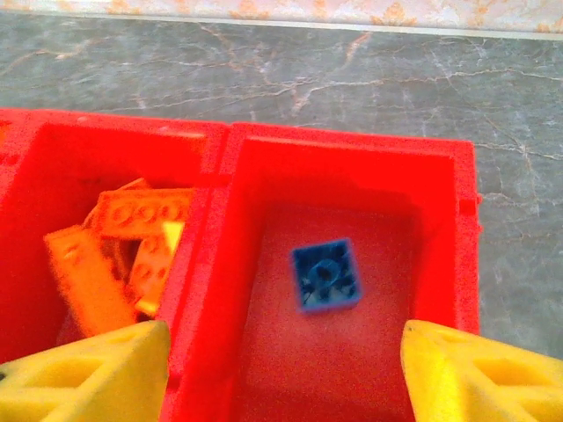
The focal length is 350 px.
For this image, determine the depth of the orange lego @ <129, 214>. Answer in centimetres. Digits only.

22

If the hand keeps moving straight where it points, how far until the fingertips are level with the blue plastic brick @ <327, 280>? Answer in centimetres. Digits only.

8

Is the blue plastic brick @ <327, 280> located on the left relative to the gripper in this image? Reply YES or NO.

NO.

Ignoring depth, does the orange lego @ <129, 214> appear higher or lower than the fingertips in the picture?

Higher.

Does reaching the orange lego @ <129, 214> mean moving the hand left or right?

left

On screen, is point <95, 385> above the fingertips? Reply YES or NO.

NO.

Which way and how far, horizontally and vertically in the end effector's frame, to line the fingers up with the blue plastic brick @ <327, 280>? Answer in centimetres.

2 right and 4 down

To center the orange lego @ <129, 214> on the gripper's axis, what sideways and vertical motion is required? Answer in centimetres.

10 left and 3 down

